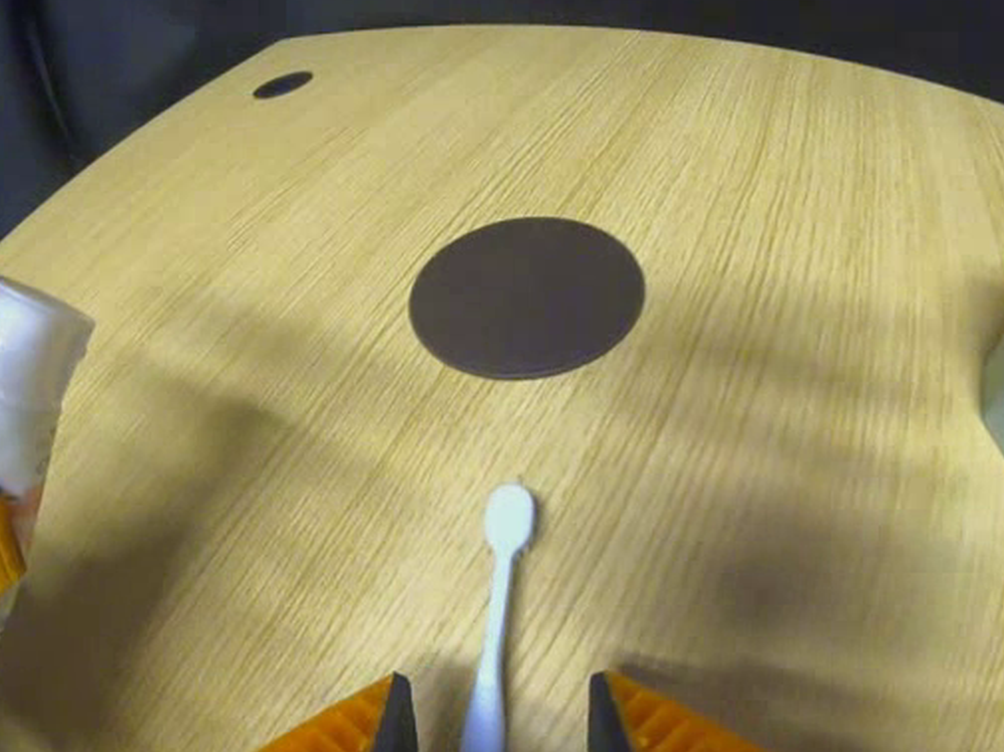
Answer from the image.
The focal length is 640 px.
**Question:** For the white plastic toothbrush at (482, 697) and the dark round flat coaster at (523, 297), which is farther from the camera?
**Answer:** From the camera's viewpoint, the farther of the white plastic toothbrush at (482, 697) and the dark round flat coaster at (523, 297) is the dark round flat coaster.

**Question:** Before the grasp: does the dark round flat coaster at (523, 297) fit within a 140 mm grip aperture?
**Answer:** yes

